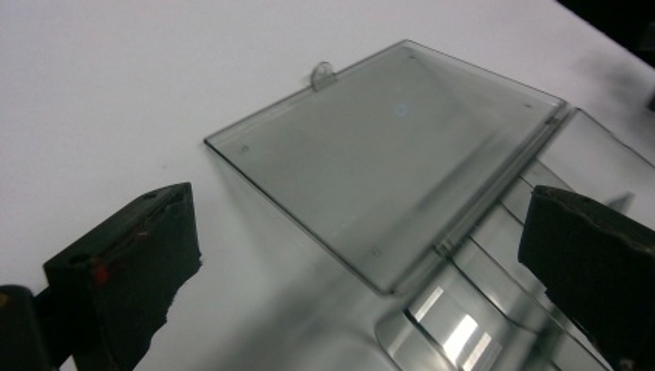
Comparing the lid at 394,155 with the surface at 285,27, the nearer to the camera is the lid at 394,155.
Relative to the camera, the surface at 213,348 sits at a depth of 137 millimeters.
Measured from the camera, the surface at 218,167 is 178 millimeters away.
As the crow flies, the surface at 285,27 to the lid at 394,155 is 129 millimeters.
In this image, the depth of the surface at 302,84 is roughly 223 millimeters.
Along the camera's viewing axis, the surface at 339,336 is 150 millimeters out.
